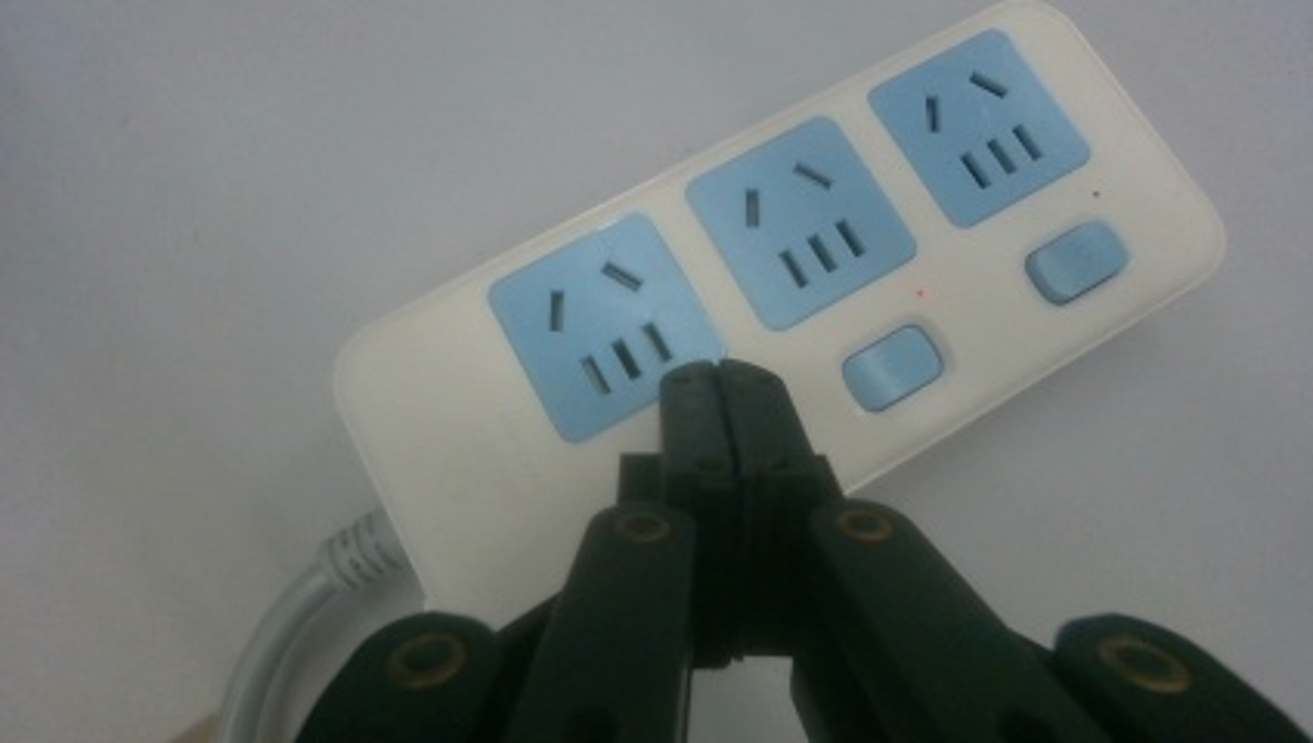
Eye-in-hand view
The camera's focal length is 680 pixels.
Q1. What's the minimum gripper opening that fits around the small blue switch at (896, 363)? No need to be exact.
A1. 1 centimetre

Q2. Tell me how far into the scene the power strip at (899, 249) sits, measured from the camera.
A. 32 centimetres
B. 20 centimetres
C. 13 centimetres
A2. C. 13 centimetres

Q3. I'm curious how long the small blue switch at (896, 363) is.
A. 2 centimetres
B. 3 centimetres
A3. A. 2 centimetres

